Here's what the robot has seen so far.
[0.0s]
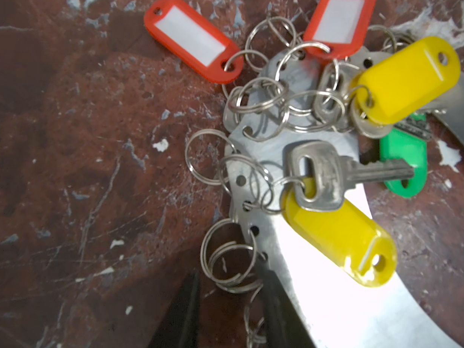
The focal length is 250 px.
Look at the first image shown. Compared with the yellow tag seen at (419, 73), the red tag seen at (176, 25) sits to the left in the photo.
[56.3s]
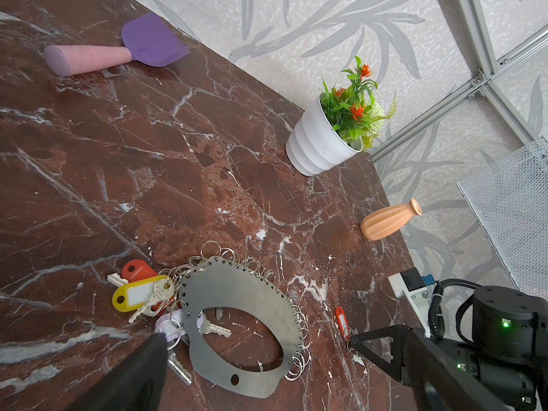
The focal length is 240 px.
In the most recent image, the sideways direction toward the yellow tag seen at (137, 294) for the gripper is left.
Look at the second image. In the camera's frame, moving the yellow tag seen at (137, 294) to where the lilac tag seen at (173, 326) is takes 2.9 centimeters to the right, 3.0 centimeters down and 0.6 centimeters forward.
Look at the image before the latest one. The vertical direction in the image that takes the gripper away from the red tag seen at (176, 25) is down.
